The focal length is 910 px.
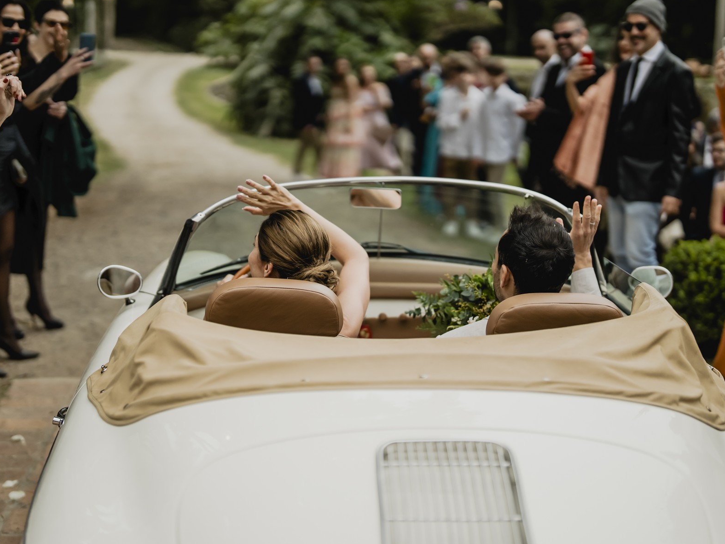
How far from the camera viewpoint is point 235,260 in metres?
4.08

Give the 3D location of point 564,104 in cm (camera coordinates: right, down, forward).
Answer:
(180, -149, 815)

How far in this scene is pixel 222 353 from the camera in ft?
7.97

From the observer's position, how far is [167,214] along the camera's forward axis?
12.3 meters

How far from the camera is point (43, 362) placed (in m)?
6.06

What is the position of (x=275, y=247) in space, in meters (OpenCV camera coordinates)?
(-0.29, -0.08, 3.00)

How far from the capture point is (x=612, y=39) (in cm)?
2665

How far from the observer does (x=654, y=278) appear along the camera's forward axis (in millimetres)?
3540

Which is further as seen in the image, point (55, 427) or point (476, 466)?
point (55, 427)

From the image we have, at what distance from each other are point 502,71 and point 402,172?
4.42 meters

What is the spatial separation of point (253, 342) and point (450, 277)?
1.44 m

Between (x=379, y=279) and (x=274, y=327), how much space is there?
154 cm

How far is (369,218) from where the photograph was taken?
396cm

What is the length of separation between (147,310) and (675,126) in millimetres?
4294

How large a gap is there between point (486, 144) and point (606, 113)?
4361 mm

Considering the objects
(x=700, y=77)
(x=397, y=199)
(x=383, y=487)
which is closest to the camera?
(x=383, y=487)

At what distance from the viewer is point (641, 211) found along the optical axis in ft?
20.6

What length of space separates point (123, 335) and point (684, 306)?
180 inches

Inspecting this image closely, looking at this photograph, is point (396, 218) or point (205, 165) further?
point (205, 165)

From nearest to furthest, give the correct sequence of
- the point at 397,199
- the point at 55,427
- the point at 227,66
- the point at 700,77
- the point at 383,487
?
the point at 383,487, the point at 397,199, the point at 55,427, the point at 700,77, the point at 227,66

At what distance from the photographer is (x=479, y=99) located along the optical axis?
1096 centimetres

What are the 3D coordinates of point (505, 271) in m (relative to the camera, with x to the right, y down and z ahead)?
(0.46, 0.00, 2.94)

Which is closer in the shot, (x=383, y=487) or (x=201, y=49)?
(x=383, y=487)
